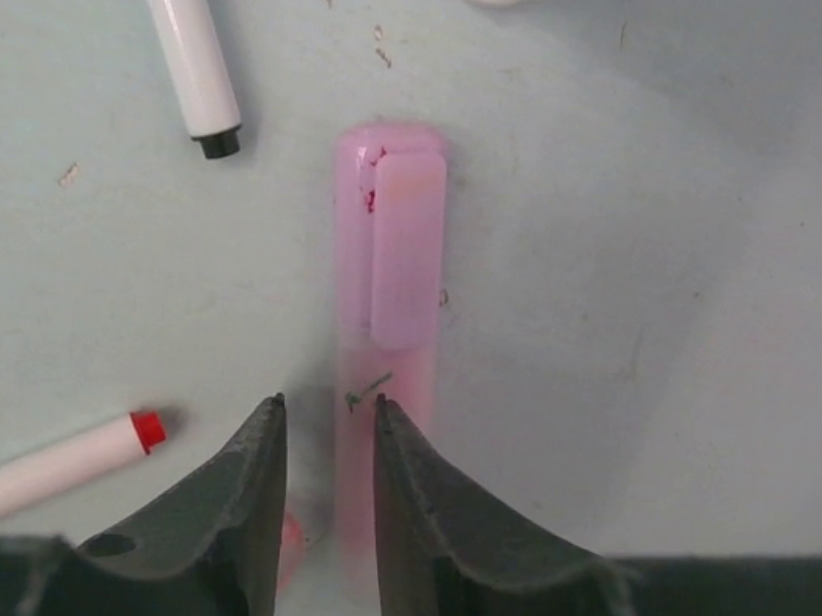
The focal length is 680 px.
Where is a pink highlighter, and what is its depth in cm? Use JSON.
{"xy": [390, 164], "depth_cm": 12.8}
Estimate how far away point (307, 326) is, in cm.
15.1
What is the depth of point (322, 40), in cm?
13.0
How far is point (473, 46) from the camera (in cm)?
14.2
